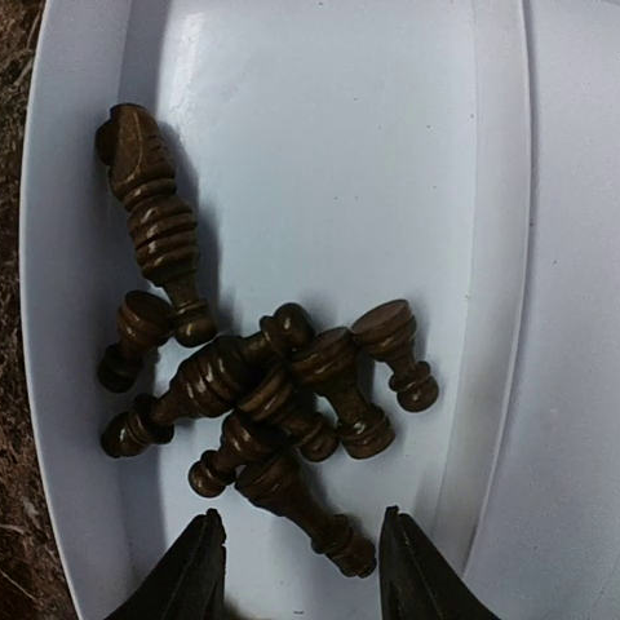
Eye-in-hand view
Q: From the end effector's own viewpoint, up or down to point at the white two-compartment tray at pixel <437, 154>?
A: up
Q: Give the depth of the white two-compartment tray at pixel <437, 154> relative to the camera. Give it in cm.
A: approximately 10.3cm
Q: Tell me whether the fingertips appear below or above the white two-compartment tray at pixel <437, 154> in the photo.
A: below
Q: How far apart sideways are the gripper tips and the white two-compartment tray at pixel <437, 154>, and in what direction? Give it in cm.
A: right: 3.4cm
